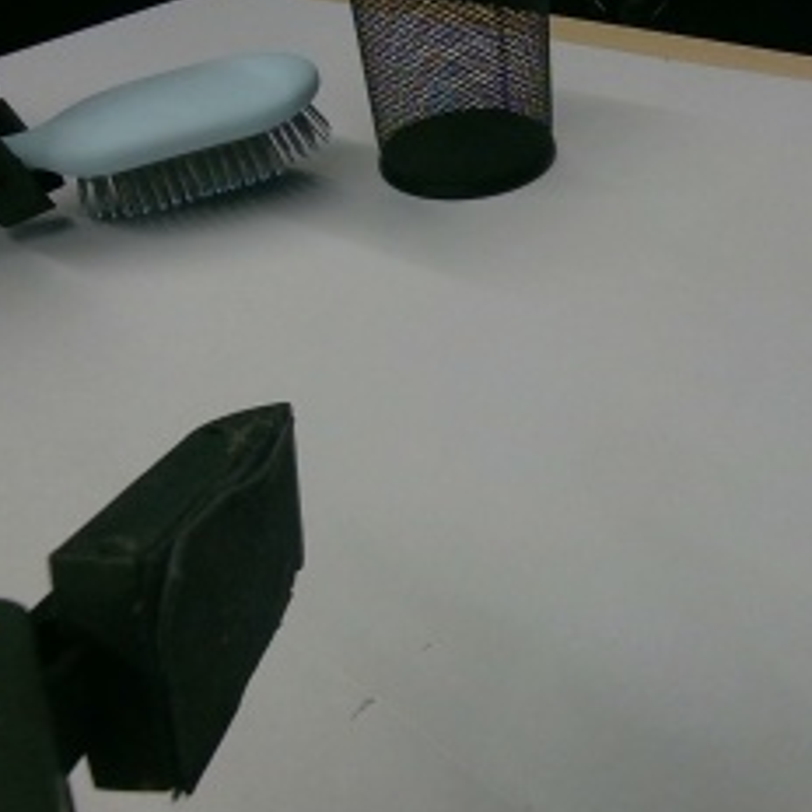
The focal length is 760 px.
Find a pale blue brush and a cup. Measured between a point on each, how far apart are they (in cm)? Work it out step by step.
Pale blue brush: at (201, 127), depth ≈ 30.5 cm
Cup: at (456, 33), depth ≈ 28.5 cm
Offset in the image plane ≈ 10.8 cm
Depth offset = 30.5 - 28.5 = 2.0 cm
Distance = sqrt(offset in the image plane^2 + depth offset^2) = sqrt(10.8^2 + 2.0^2) = 11.0 cm
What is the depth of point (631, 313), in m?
0.27
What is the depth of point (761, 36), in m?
1.69
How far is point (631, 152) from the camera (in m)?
0.35
